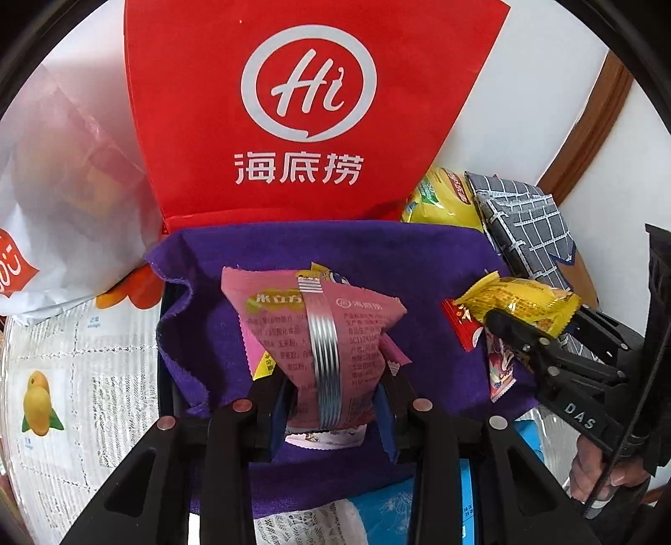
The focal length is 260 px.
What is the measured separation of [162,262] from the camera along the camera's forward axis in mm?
163

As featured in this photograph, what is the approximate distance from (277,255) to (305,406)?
15.4cm

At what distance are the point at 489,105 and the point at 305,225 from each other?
33.3 centimetres

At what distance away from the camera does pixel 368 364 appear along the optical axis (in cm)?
9.2

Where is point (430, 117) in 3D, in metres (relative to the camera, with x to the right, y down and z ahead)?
(0.072, -0.127, 0.146)

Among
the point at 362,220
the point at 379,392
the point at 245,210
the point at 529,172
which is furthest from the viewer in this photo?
the point at 529,172

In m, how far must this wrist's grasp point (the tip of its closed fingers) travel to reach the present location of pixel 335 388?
0.04

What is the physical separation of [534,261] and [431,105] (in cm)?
21.2

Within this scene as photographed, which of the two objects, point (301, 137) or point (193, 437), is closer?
point (193, 437)

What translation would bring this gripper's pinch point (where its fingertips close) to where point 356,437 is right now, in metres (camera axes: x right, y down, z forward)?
(0.016, 0.055, 0.009)

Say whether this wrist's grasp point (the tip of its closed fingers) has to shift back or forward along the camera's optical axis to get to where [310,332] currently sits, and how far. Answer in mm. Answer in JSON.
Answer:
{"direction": "back", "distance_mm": 43}

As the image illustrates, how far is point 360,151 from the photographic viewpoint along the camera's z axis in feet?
0.55

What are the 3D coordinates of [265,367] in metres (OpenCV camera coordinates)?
(-0.039, 0.045, 0.145)

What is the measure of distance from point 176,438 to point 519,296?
192mm

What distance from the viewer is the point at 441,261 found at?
0.861 feet

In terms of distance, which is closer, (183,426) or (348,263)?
(183,426)

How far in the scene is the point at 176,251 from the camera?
0.17 meters

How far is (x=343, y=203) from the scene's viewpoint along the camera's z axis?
210 millimetres

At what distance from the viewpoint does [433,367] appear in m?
0.20

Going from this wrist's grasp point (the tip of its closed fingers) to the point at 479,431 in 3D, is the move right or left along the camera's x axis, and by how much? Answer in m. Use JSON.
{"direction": "right", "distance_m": 0.050}

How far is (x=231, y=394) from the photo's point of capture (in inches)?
6.37

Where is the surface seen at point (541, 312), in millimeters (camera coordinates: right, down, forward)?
(138, 14, 127)

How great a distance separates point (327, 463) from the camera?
14.9 centimetres

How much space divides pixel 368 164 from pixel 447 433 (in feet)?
0.60

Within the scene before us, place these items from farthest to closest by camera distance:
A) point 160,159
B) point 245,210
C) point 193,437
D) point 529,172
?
1. point 529,172
2. point 245,210
3. point 160,159
4. point 193,437

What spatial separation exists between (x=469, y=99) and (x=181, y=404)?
0.45m

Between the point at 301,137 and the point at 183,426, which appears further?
the point at 301,137
